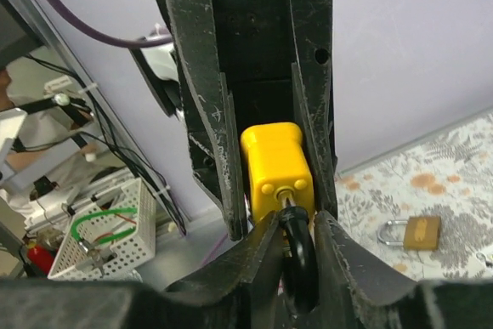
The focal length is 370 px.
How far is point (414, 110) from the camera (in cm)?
88.1
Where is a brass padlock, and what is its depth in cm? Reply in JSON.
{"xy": [422, 235], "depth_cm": 56.4}
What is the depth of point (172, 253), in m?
0.813
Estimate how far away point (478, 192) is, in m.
0.618
